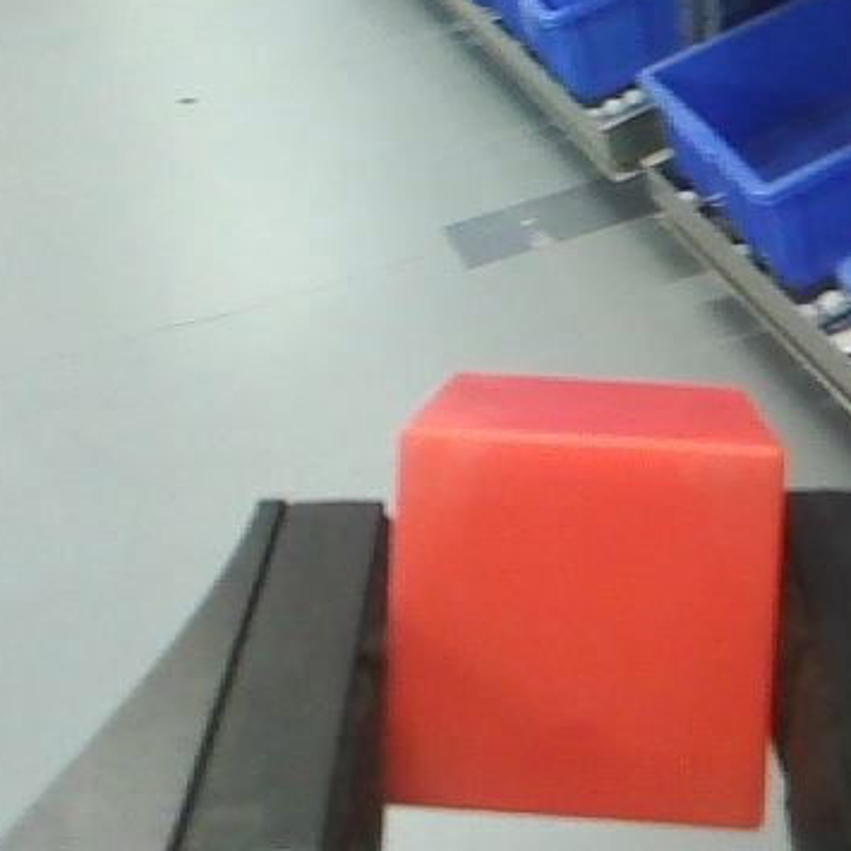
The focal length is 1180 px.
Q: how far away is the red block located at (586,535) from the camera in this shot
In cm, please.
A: approx. 10.4 centimetres
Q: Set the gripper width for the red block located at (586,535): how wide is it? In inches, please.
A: approx. 1.3 inches
